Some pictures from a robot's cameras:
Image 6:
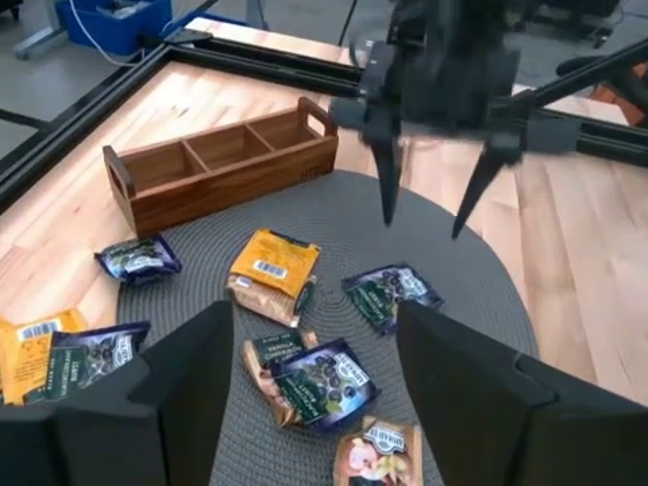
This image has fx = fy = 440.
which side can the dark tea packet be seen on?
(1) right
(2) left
(2)
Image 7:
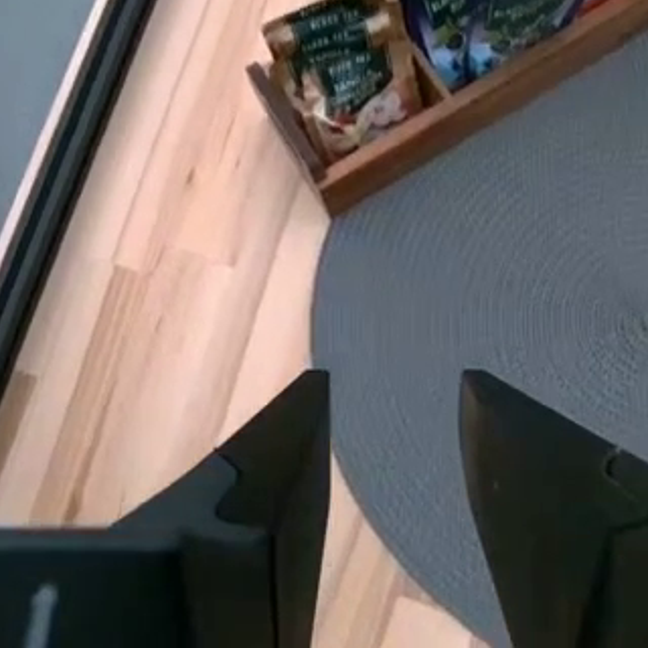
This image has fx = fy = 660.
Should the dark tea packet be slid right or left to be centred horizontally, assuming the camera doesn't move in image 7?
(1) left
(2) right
(1)
